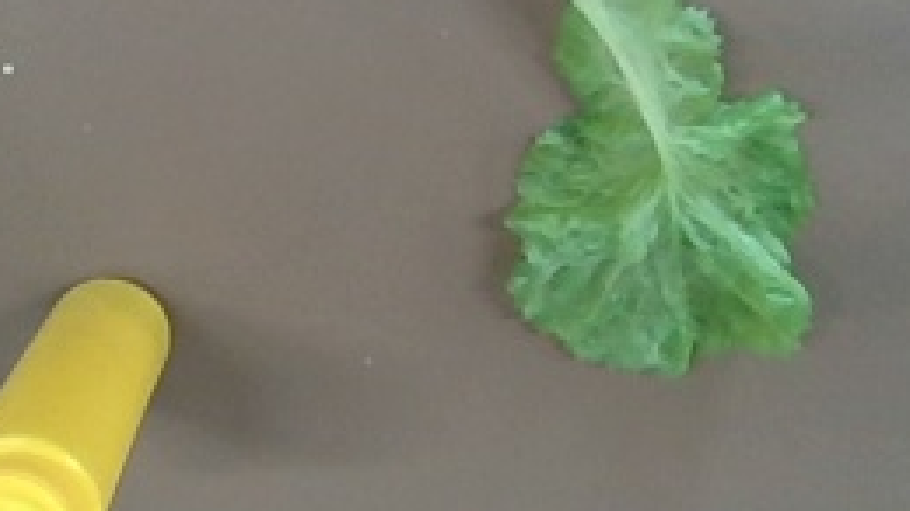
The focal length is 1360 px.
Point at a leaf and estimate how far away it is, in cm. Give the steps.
Position in the image: (652, 218)
Edge pixels: (643, 368), (699, 12)
Apparent size = √((699 - 643)² + (368 - 12)²) = 360 px
Real size ≈ 13.8 cm
Distance = focal length × real size / apparent size = 1360 × 13.8 / 360 = 52.1 cm
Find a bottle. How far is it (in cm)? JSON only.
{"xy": [33, 481], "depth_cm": 38.2}
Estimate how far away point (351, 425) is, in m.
0.537
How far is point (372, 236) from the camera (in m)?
0.520
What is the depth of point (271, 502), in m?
0.545
